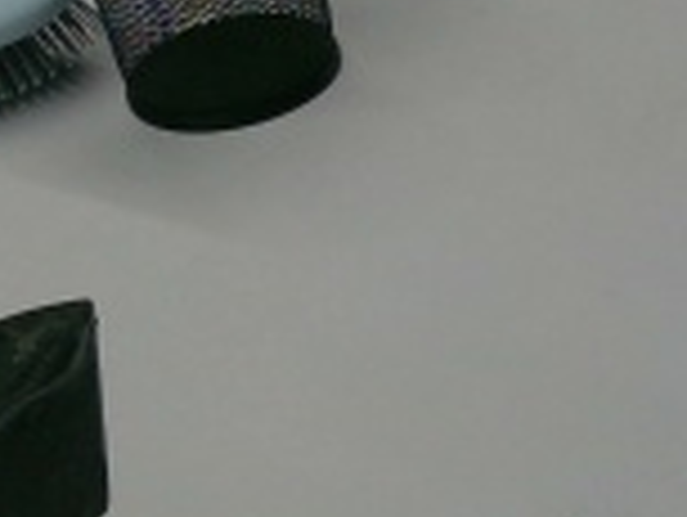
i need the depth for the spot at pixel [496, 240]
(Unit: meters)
0.27 meters

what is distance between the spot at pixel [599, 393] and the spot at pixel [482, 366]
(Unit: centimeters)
3 centimeters

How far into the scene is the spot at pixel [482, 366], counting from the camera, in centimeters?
24 centimeters

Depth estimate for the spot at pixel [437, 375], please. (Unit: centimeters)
24 centimeters

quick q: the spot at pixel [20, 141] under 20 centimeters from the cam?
no

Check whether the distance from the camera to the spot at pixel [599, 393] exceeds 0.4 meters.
no

